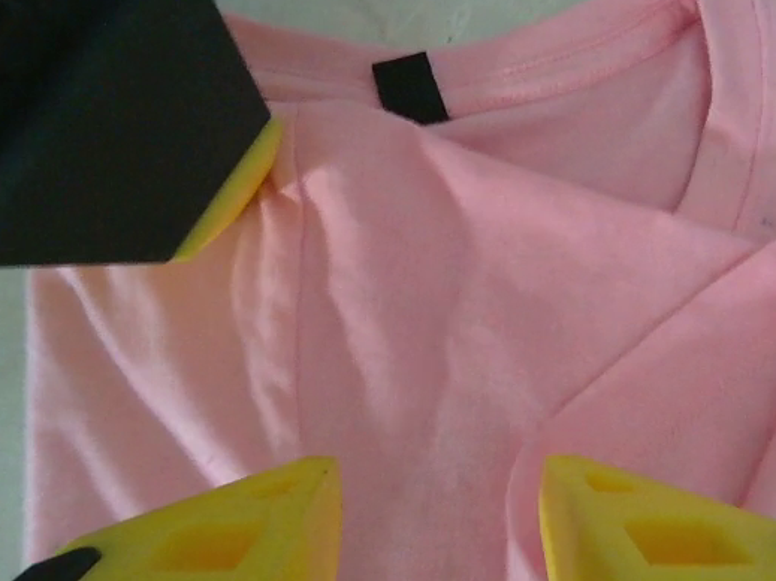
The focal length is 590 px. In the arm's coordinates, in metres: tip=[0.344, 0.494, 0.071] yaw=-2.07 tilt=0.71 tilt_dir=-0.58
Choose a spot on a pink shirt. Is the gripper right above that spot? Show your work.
Pink shirt: pixel (612, 265)
Spot straight below the gripper: (425, 463)
Offset right in the picture ≈ 0.048 m
Offset up in the picture ≈ 0.049 m
Picture right, in the arm's axes = (cos(yaw), sin(yaw)) = (cos(-2.07), sin(-2.07)) = (-0.479, -0.878)
Picture up, in the arm's axes = (-sin(yaw), cos(yaw)) = (0.878, -0.479)
Move = offset right * picture right + offset up * picture up = 0.048 * (-0.479, -0.878) + 0.049 * (0.878, -0.479) = (0.020, -0.066) m
New position = tip + move = (0.344, 0.494) + (0.020, -0.066) = (0.364, 0.428) m
Length of the move = sqrt(0.020^2 + (-0.066)^2) = 0.069 m
Lined up (within 0.02 m)? 0.069 >= 0.02, so no
